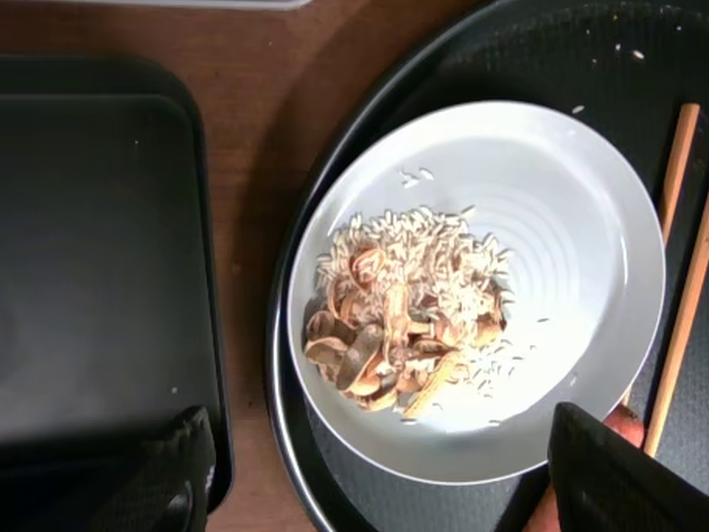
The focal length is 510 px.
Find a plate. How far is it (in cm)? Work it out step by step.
Pixel: (520, 164)
Opposite edges: (319, 413), (630, 169)
Size in the image = √((630 - 319)² + (413 - 169)²) = 395 px
Physical size ≈ 18.3 cm
Distance = focal length · physical size / size in the image = 510 · 18.3 / 395 = 23.6 cm
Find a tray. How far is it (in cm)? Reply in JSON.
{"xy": [607, 47], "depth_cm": 24.1}
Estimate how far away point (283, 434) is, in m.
0.229
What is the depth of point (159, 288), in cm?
22.5
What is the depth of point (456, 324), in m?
0.242
